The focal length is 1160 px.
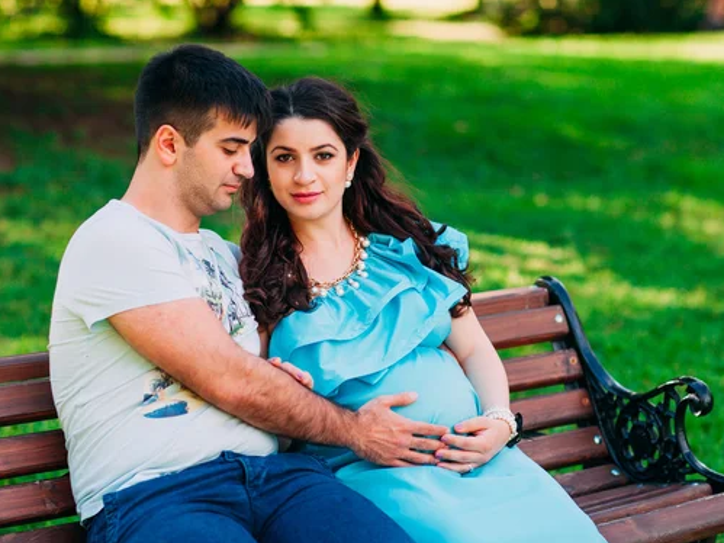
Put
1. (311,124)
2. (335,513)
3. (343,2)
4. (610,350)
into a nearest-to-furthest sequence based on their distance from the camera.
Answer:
(335,513) < (311,124) < (610,350) < (343,2)

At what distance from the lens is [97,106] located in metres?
13.2

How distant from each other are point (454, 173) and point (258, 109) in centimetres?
866

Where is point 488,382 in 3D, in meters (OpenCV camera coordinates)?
(0.40, 0.35, 3.72)

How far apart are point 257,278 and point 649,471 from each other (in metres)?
1.58

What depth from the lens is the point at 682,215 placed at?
34.1ft

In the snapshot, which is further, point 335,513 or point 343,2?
point 343,2

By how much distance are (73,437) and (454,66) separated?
49.7 ft

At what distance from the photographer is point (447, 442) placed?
343 centimetres

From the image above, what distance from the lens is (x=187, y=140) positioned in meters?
3.21

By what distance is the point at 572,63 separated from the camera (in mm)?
18444

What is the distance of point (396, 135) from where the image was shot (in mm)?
12817

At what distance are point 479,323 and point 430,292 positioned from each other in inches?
18.6

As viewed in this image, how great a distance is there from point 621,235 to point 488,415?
6295 mm

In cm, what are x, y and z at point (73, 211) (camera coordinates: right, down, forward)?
(-239, -50, 964)

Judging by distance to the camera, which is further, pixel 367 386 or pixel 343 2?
pixel 343 2

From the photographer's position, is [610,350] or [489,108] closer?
[610,350]

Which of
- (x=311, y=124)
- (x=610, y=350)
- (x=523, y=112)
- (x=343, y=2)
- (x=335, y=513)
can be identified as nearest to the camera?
(x=335, y=513)

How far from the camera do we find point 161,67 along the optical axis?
3.25 meters

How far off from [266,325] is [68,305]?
696mm

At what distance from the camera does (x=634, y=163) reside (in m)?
12.2

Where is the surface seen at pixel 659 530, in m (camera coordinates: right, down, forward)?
(0.89, 0.78, 3.48)

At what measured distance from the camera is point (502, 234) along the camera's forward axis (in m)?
9.44
